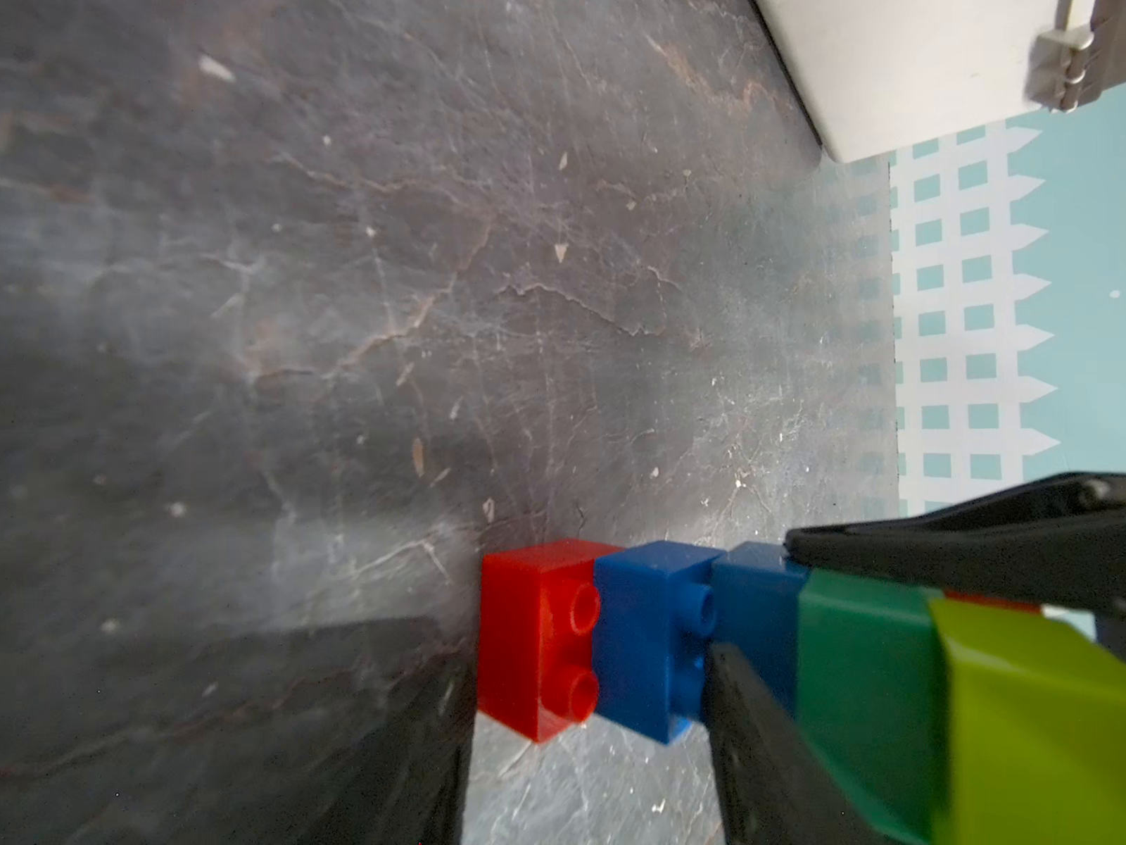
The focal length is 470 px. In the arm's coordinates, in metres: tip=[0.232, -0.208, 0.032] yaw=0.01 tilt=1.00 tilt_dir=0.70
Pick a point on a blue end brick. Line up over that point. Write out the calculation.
Blue end brick: pixel (656, 620)
Where the gripper would land: (573, 673)
Gap right in the picture: about 0.009 m
Gap up in the picture: about 0.011 m
Picture right, in the arm's axes = (cos(yaw), sin(yaw)) = (cos(0.01), sin(0.01)) = (1.000, 0.010)
Picture up, in the arm's axes = (-sin(yaw), cos(yaw)) = (-0.010, 1.000)
Move = gap right * picture right + gap up * picture up = 0.009 * (1.000, 0.010) + 0.011 * (-0.010, 1.000) = (0.009, 0.011) m
Goal = tip + move = (0.232, -0.208) + (0.009, 0.011) = (0.241, -0.197) m
Length of the move = sqrt(0.009^2 + 0.011^2) = 0.014 m
Lined up before the move (within 0.02 m)? 0.014 < 0.02, so yes
